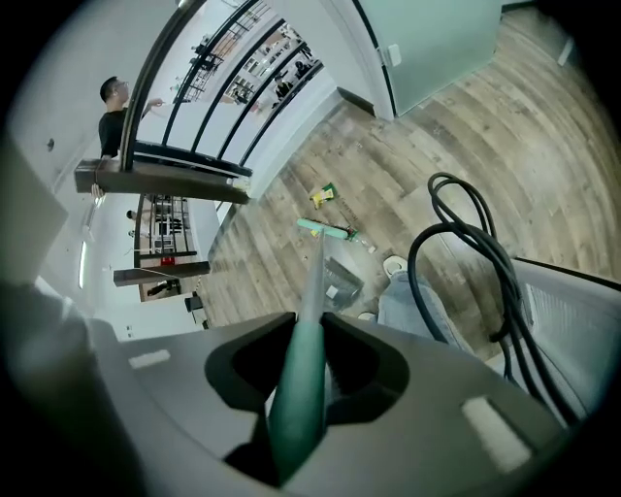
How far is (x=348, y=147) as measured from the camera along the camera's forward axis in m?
0.76

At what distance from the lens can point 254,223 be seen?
1.27 m

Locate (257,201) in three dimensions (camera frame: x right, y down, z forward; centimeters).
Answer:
(-47.1, -37.4, 124.1)

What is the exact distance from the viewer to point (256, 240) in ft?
4.15

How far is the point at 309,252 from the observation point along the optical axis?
0.96 meters

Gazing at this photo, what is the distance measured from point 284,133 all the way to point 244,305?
1.67 metres

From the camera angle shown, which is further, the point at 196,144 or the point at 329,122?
the point at 329,122

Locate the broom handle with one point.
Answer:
(313, 281)

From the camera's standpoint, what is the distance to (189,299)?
2368 millimetres

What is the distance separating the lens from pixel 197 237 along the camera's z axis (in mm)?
2112

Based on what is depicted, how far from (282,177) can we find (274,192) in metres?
0.14

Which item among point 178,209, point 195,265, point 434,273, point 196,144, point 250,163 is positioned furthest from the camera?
point 178,209

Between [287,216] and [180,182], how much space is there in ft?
2.62

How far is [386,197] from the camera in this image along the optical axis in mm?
678

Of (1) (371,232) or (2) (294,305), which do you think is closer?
(1) (371,232)

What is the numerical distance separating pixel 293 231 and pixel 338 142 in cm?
65.4

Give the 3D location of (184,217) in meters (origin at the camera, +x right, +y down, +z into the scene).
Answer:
(-2.580, -0.523, 2.458)

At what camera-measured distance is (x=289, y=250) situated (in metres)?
1.05
